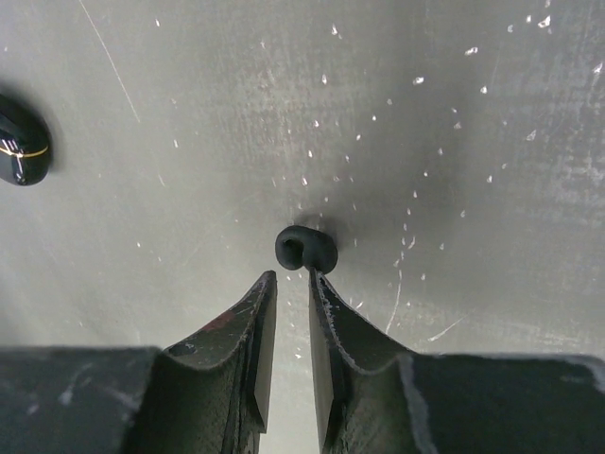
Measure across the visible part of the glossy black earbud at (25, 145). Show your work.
Actual size: about 4.1 cm
Edges: (25, 109), (25, 184)
Size in the image = 184 - 109 = 75 px
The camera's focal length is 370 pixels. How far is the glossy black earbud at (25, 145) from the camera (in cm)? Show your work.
Distance = focal length * actual size / size in the image = 370 * 4.1 / 75 = 20.2 cm
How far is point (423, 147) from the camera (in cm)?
12.1
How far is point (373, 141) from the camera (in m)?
0.127
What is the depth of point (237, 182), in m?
0.162
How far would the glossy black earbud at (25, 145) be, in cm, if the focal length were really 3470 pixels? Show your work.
Distance = focal length * actual size / size in the image = 3470 * 4.1 / 75 = 189.7 cm
